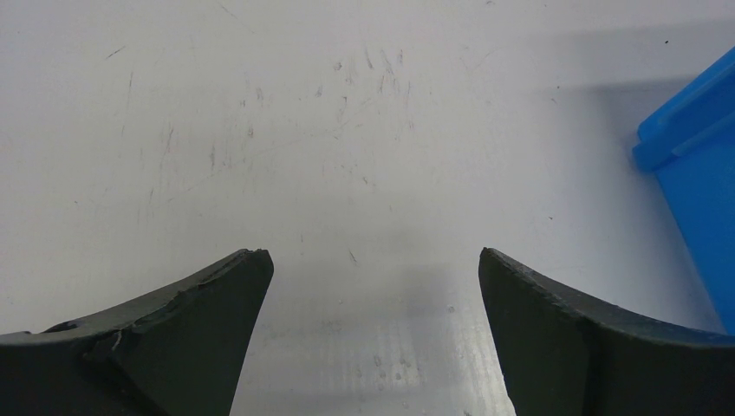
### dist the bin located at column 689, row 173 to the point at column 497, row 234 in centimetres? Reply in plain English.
I'd say 10.6 cm.

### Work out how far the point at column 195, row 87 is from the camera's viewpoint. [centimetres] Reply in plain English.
Depth: 22.7 cm.

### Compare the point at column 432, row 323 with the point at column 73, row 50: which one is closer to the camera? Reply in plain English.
The point at column 432, row 323.

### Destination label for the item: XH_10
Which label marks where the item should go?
XH_10

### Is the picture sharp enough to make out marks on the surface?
Yes, the marks are visible.

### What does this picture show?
Two dark gripper fingers are over a scuffed, pale surface, with part of a blue plastic object at the right edge.

